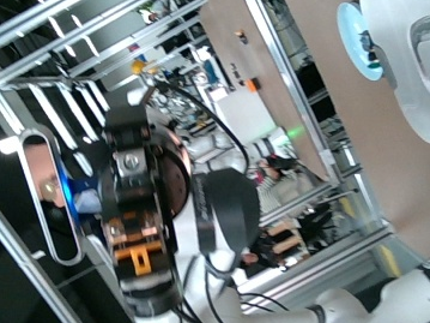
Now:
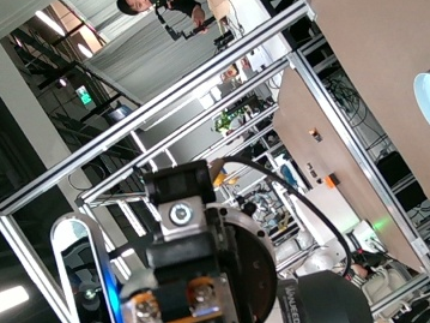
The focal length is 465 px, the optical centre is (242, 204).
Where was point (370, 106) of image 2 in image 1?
[297, 20]
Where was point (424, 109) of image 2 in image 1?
[344, 36]
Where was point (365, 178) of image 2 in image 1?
[285, 86]
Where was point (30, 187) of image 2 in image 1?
out of view
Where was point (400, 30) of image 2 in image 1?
out of view
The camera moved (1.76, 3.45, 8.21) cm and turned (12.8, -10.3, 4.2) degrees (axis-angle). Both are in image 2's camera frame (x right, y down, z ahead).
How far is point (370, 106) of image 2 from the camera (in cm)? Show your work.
Match in image 1: (297, 20)
Lens distortion: small
With the camera's turn undone = (297, 20) rotated by (-12.8, 10.3, -4.2) degrees = (369, 122)
Parallax in y = 122 − 106 = 16 px
Pixels from centre = 122 − 204 = -82 px
Depth = (focal length × move down − pixels from centre × move ahead) ÷ parallax = (465 × 3.45 − (-82) × 8.21) ÷ 16 = (1604.25 − (-673.22)) ÷ 16 = 2277.47 ÷ 16 = 142.3 cm
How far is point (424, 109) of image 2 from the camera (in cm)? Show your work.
Match in image 1: (344, 36)
Lens distortion: small
With the camera's turn undone = (344, 36) rotated by (-12.8, 10.3, -4.2) degrees = (419, 131)
Parallax in y = 131 − 109 = 22 px
Pixels from centre = 131 − 204 = -73 px
Depth = (focal length × move down − pixels from centre × move ahead) ÷ parallax = (465 × 3.45 − (-73) × 8.21) ÷ 22 = (1604.25 − (-599.33)) ÷ 22 = 2203.58 ÷ 22 = 100.2 cm
